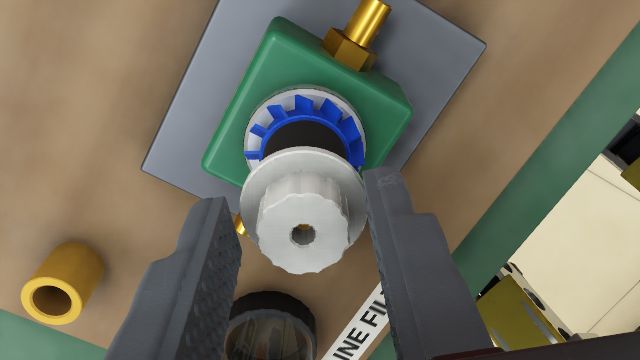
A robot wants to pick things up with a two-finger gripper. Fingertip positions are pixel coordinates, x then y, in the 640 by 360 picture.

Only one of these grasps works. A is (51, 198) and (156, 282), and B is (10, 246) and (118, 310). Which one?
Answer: B

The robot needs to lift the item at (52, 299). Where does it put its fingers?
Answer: [[26, 247], [115, 295]]

